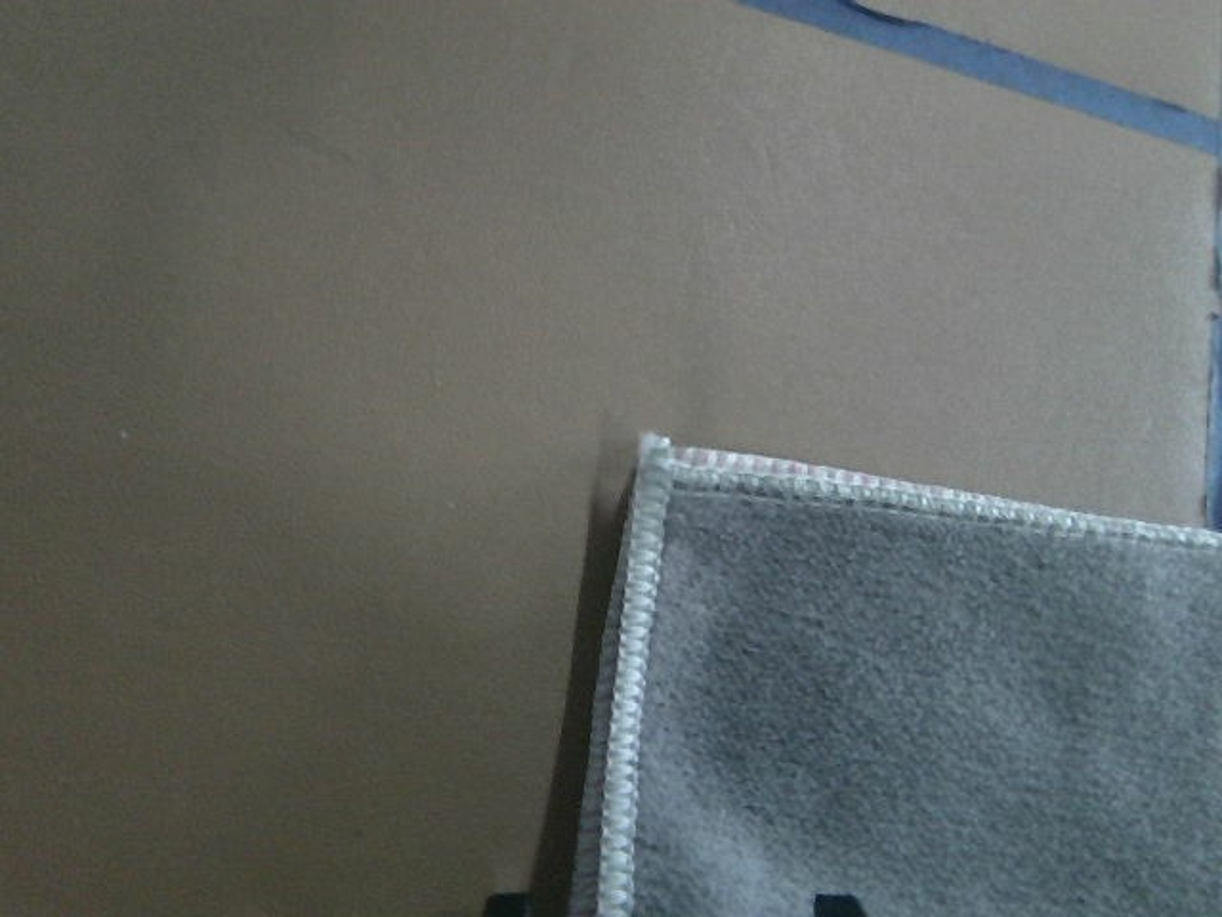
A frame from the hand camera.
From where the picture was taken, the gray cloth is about 17.9 cm away.
